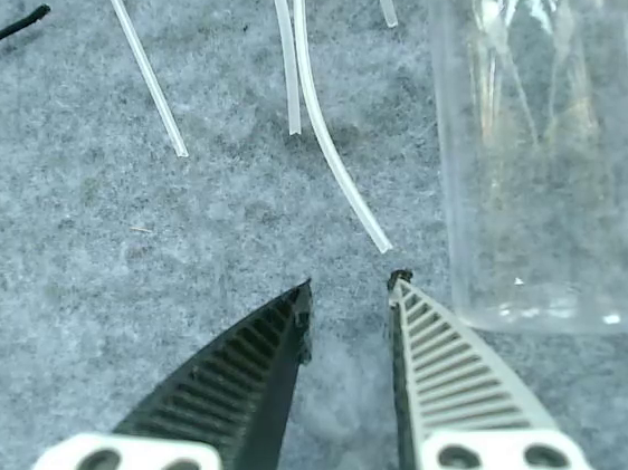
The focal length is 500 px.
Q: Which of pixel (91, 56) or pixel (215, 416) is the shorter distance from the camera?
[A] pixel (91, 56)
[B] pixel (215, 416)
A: B
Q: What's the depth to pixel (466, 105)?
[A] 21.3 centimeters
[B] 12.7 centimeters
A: B
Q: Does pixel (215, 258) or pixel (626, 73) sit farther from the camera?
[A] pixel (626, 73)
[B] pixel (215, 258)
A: B
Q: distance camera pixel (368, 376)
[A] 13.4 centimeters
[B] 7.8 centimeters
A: A
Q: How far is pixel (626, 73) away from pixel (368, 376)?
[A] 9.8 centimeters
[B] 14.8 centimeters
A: A
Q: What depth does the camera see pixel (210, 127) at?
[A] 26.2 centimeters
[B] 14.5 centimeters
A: B
